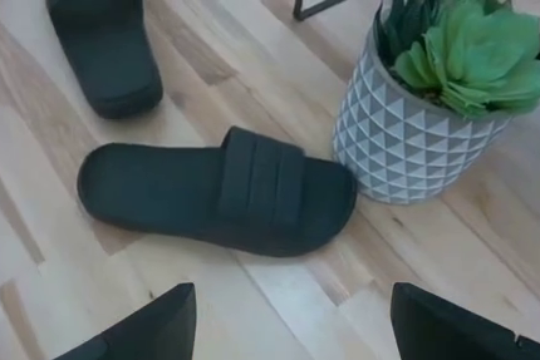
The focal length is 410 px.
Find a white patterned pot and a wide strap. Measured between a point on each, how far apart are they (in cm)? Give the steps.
White patterned pot: pixel (407, 144), depth ≈ 31.4 cm
Wide strap: pixel (264, 162), depth ≈ 33.2 cm
Gap in the image plane ≈ 11.1 cm
Depth gap = 33.2 - 31.4 = 1.8 cm
Straight-line distance = √(gap in the image plane² + depth gap²) = √(11.1² + 1.8²) = 11.2 cm
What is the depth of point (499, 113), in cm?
27.7
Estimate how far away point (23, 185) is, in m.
0.37
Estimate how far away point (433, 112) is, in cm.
28.1
